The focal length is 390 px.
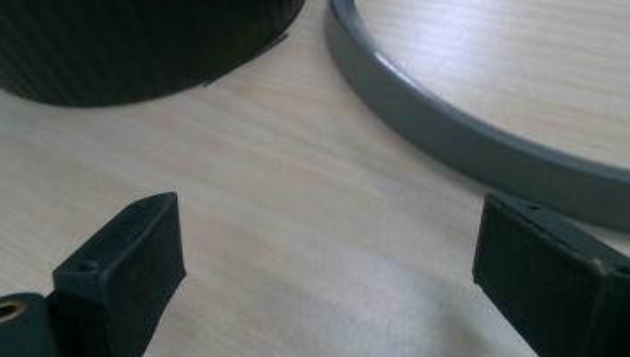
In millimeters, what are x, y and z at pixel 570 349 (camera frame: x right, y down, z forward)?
(45, 30, 70)

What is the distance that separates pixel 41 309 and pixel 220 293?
7.1cm

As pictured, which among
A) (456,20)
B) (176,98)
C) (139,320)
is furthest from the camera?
(456,20)

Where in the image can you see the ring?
(465,141)

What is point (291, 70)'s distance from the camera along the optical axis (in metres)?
0.18

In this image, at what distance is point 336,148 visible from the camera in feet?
0.51

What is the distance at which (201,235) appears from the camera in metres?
0.14

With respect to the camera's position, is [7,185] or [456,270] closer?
[456,270]

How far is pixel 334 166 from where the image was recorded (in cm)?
15.1

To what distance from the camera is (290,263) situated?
5.09 inches

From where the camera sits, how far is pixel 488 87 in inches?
6.72

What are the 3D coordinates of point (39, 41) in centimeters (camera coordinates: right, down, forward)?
(-10.9, -5.5, 14.7)

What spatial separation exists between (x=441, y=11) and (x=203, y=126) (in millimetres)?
135

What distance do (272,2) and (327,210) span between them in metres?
0.10

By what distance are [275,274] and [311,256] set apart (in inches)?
0.52

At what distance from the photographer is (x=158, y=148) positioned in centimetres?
16.1

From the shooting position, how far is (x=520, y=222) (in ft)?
0.27

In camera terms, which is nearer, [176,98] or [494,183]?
[494,183]
